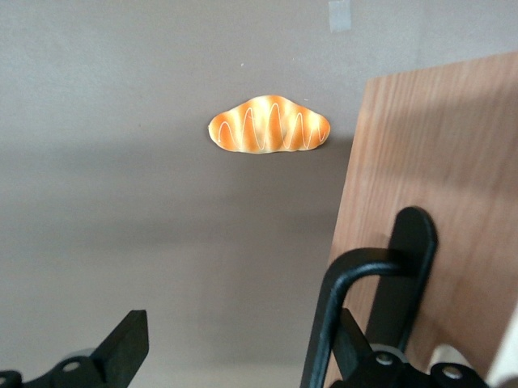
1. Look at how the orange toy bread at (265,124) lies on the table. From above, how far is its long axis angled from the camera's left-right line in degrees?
0°
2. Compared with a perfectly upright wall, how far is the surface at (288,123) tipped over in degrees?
78°
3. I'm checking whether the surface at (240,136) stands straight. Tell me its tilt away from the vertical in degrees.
77°
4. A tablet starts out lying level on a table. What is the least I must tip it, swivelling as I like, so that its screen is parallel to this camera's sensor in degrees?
16°
